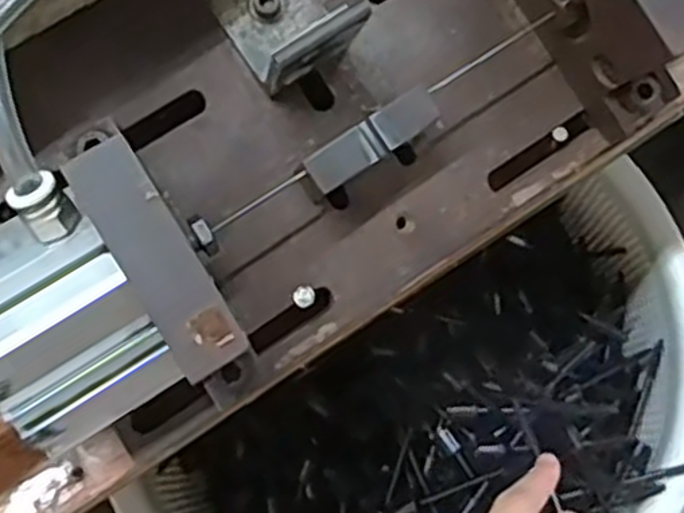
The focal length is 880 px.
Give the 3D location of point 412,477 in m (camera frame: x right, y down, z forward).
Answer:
(0.039, 0.117, 0.488)

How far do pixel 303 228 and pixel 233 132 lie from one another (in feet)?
0.141

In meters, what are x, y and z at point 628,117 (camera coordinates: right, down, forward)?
(0.106, -0.052, 0.322)

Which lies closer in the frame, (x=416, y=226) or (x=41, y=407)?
(x=41, y=407)

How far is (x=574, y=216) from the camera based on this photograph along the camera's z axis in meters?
0.598

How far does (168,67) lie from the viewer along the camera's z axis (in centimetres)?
31.4

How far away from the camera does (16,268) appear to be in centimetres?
25.5

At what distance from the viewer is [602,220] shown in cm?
58.1

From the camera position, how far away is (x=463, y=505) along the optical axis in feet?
1.535

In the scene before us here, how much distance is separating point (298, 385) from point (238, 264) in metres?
0.218

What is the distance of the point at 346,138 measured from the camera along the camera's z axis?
0.293 metres

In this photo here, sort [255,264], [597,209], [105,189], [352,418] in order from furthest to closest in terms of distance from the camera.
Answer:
[597,209] > [352,418] > [255,264] > [105,189]

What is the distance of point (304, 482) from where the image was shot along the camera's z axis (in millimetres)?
519

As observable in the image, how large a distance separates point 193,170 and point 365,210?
0.064 meters

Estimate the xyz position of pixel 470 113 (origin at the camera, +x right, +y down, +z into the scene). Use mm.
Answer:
(49, -55, 331)

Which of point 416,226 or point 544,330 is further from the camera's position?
point 544,330

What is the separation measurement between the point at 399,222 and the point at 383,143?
41 millimetres

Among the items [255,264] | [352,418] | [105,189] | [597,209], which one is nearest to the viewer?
[105,189]

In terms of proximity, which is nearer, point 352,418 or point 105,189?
point 105,189

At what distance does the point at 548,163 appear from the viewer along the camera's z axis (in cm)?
33.9

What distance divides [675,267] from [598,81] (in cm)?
24.8

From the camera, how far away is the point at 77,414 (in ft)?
0.895

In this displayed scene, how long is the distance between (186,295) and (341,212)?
93 mm
